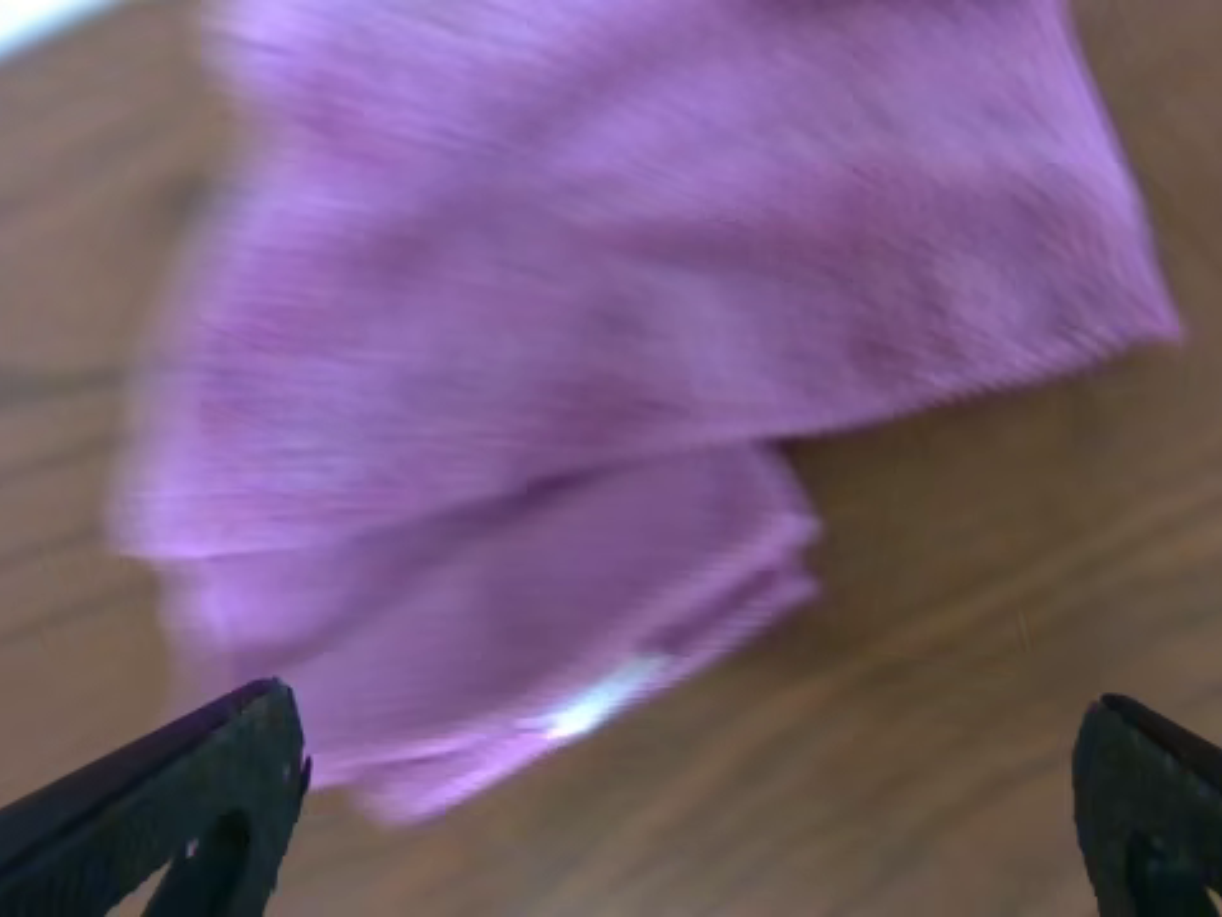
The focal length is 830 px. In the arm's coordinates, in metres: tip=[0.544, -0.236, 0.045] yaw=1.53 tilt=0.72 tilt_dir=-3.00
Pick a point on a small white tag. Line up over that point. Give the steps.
Small white tag: pixel (591, 709)
Where the gripper would land: (726, 737)
Gap right in the picture ≈ -0.023 m
Gap up in the picture ≈ 0.005 m
Picture right, in the arm's axes = (cos(yaw), sin(yaw)) = (cos(1.53), sin(1.53)) = (0.041, 0.999)
Picture up, in the arm's axes = (-sin(yaw), cos(yaw)) = (-0.999, 0.041)
Move = gap right × picture right + gap up × picture up = -0.023 × (0.041, 0.999) + 0.005 × (-0.999, 0.041) = (-0.006, -0.023) m
New position = tip + move = (0.544, -0.236) + (-0.006, -0.023) = (0.538, -0.259) m
Length of the move = √((-0.006)² + (-0.023)²) = 0.024 m
Lined up before the move (within 0.02 m)? 0.024 ≥ 0.02, so no
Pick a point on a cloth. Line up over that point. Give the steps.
Cloth: pixel (630, 238)
Where the gripper would land: (726, 737)
Gap right in the picture ≈ -0.019 m
Gap up in the picture ≈ 0.094 m
Picture right, in the arm's axes = (cos(yaw), sin(yaw)) = (cos(1.53), sin(1.53)) = (0.041, 0.999)
Picture up, in the arm's axes = (-sin(yaw), cos(yaw)) = (-0.999, 0.041)
Move = gap right × picture right + gap up × picture up = -0.019 × (0.041, 0.999) + 0.094 × (-0.999, 0.041) = (-0.095, -0.015) m
New position = tip + move = (0.544, -0.236) + (-0.095, -0.015) = (0.449, -0.251) m
Length of the move = √((-0.095)² + (-0.015)²) = 0.096 m
Lined up before the move (within 0.02 m)? 0.096 ≥ 0.02, so no
